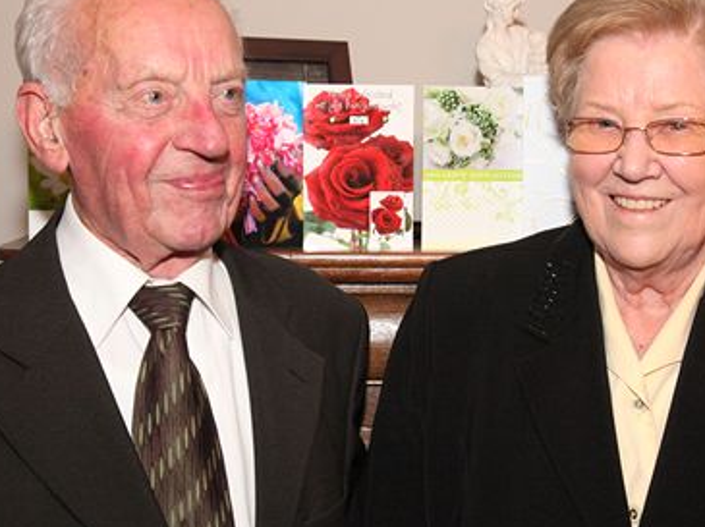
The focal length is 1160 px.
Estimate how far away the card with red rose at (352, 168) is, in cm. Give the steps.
Opposite edges: (359, 84), (359, 250)
Physical size ≈ 34.4 cm
Apparent size = 250 - 84 = 166 px
Distance = focal length × physical size / apparent size = 1160 × 34.4 / 166 = 240.4 cm
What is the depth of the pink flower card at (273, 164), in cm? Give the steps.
Opposite edges: (273, 81), (267, 247)
Physical size ≈ 34.6 cm
Apparent size = √((273 - 267)² + (247 - 81)²) = 166 px
Distance = focal length × physical size / apparent size = 1160 × 34.6 / 166 = 241.8 cm
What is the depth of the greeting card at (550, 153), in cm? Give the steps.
Opposite edges: (537, 76), (549, 229)
Physical size ≈ 31.6 cm
Apparent size = √((549 - 537)² + (229 - 76)²) = 153 px
Distance = focal length × physical size / apparent size = 1160 × 31.6 / 153 = 239.6 cm
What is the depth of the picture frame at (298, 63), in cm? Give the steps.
Opposite edges: (245, 58), (351, 63)
Physical size ≈ 25.3 cm
Apparent size = √((351 - 245)² + (63 - 58)²) = 106 px
Distance = focal length × physical size / apparent size = 1160 × 25.3 / 106 = 276.9 cm
